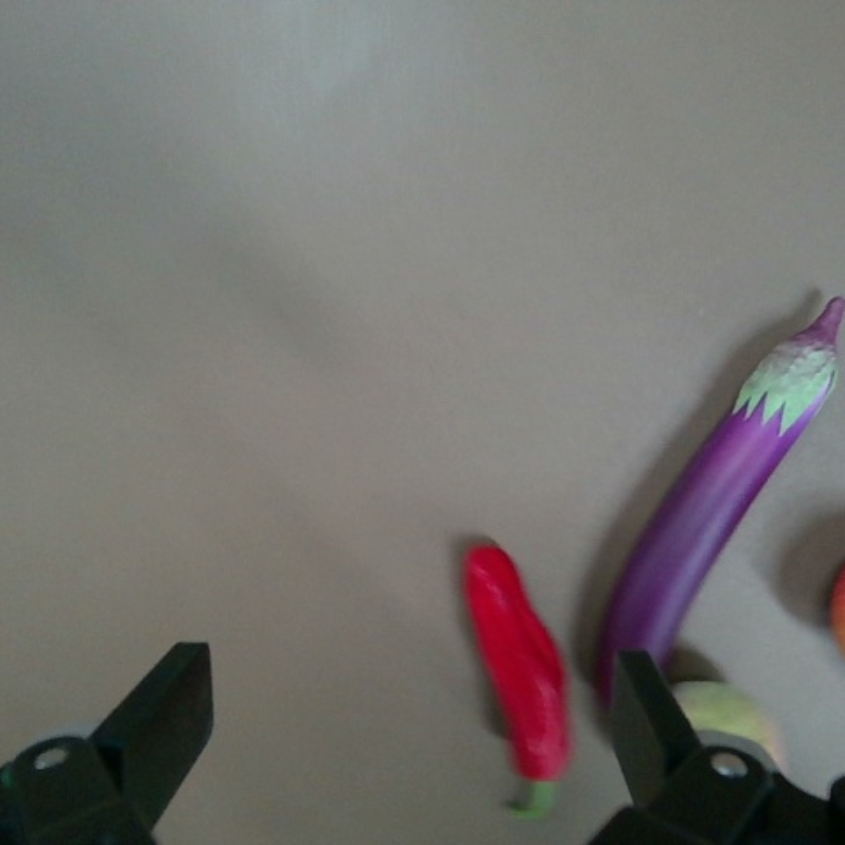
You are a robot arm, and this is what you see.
> If the picture loses rows of pixels from its top, does the purple eggplant outlast the red chilli?
Options: no | yes
no
> Loading items starting from the right side of the image, is the red chilli loaded before or after the purple eggplant?
Options: before | after
after
> To touch the red chilli and then the purple eggplant, should the gripper travel to the left or right?
Options: left | right
right
